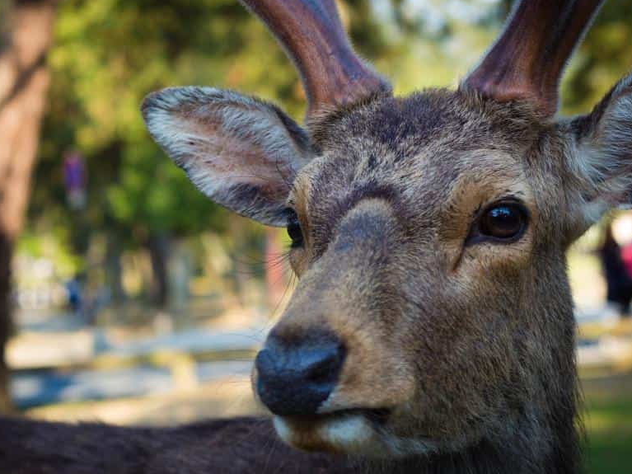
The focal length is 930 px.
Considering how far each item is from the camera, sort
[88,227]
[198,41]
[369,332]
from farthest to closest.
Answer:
[88,227] → [198,41] → [369,332]

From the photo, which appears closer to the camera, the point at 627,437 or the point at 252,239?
the point at 627,437

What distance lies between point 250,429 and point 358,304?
1190 mm

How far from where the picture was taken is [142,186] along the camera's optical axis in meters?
31.3

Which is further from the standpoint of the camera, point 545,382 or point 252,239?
point 252,239

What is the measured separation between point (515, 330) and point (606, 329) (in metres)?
12.4

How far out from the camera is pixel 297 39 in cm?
373

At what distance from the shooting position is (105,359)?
13.2m

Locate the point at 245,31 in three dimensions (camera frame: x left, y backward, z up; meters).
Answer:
(1.85, -24.49, 5.43)

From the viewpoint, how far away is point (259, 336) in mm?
3511

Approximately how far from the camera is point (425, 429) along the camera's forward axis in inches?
114

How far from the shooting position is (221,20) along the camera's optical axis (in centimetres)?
2317

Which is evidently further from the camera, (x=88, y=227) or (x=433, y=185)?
(x=88, y=227)

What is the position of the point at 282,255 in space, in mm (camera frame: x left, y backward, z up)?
(140, -3861, -79)

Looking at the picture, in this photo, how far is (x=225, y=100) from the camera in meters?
3.83

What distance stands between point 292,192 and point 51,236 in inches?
2287

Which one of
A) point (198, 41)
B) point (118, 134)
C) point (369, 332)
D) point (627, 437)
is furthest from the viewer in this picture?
point (118, 134)

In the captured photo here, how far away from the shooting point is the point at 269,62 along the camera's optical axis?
2443 cm

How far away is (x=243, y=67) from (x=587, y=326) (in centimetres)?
1268

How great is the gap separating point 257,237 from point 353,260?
36.5 metres

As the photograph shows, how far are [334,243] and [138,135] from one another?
27.0 meters

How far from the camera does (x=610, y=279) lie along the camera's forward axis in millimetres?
16339

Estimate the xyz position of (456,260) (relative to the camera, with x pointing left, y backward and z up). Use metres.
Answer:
(-0.47, -3.12, -0.08)
